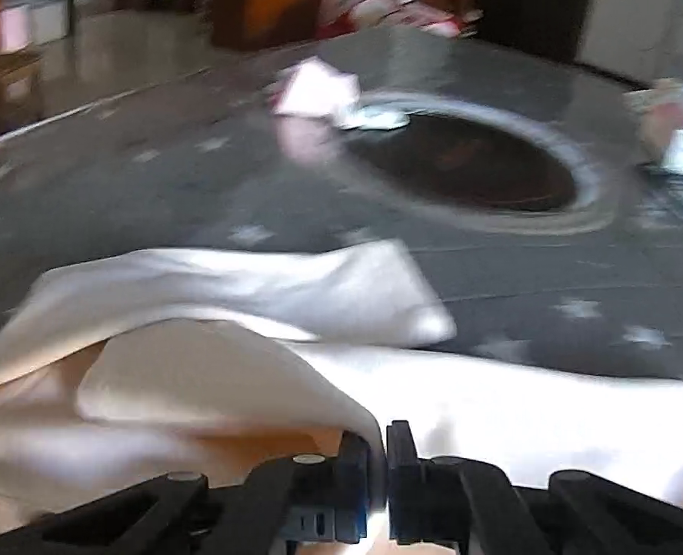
camera-nearest of the point at x=515, y=41 and the cream garment at x=452, y=417 ... cream garment at x=452, y=417
foreground pick, the point at x=438, y=193 vs the point at x=202, y=121 ... point at x=438, y=193
the point at x=512, y=167 distance from viewpoint (cm) ... 50.4
the point at x=594, y=501 depth value (cm) ... 7.3
direct distance the cream garment at x=452, y=417–the point at x=438, y=193 (cm) ... 24.8
nearer item, the point at x=471, y=496 vs the point at x=84, y=12 ... point at x=471, y=496
the point at x=594, y=501 distance from the point at x=202, y=121 (cm) ... 49.9
